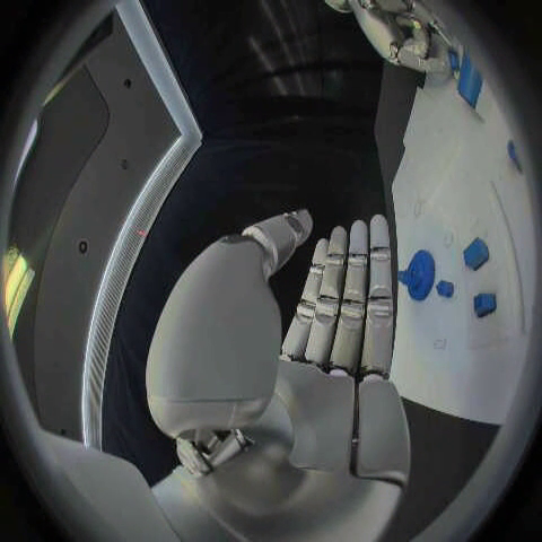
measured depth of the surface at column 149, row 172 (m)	1.27
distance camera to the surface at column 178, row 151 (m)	1.42
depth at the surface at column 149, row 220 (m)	1.26
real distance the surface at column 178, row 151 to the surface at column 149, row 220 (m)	0.76
